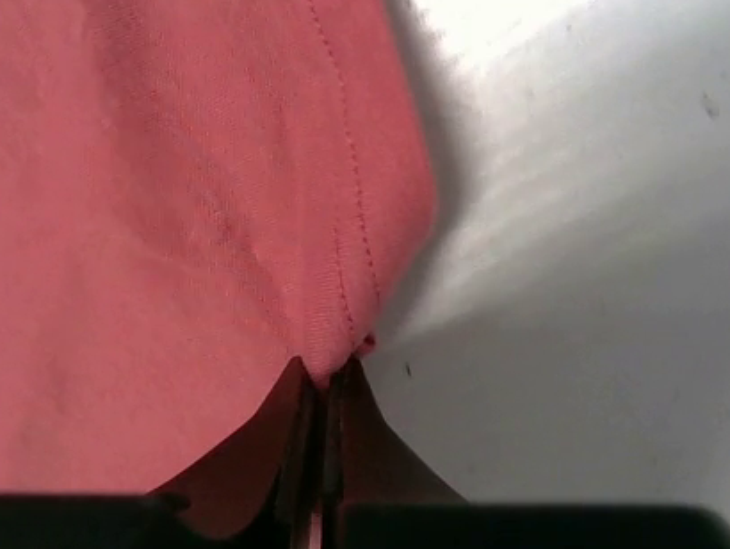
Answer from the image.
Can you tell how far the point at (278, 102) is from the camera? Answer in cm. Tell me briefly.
Estimated at 13.7 centimetres.

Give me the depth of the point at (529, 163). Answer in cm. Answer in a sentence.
It's 12.8 centimetres away.

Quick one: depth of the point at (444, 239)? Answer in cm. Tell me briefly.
Estimated at 13.7 centimetres.

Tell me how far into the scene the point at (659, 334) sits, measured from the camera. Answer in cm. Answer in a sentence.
Its depth is about 13.1 centimetres.

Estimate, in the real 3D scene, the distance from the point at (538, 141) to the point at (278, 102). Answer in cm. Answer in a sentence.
My estimate is 5.0 centimetres.

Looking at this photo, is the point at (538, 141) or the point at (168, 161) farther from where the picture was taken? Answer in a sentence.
My answer is the point at (168, 161).

